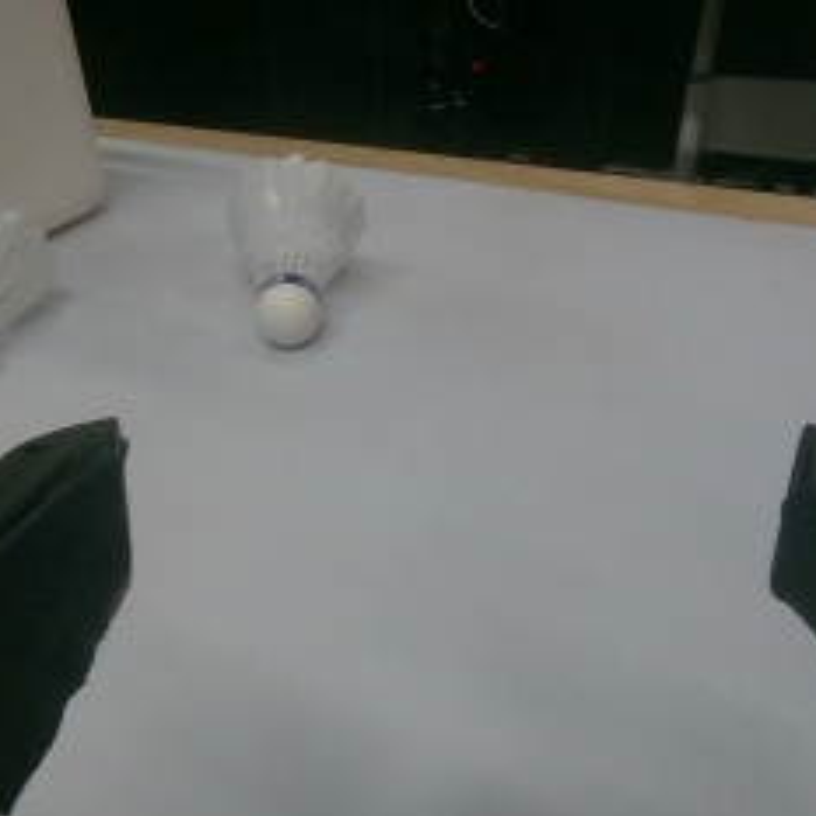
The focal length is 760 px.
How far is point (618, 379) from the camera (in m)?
0.284
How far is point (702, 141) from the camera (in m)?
1.672
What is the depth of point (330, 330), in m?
0.324
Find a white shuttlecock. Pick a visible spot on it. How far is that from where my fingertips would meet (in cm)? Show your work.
Where the fingertips would meet: pixel (433, 478), depth ~ 11.2 cm
White shuttlecock: pixel (295, 201), depth ~ 32.4 cm
Ahead = object depth - fingertip depth = 32.4 - 11.2 = 21.2 cm
Right of the fingertips ~ -4.2 cm
Down from the fingertips ~ -10.2 cm
Distance = sqrt(ahead**2 + right**2 + down**2) = sqrt(21.2**2 + (-4.2)**2 + (-10.2)**2) = 23.9 cm
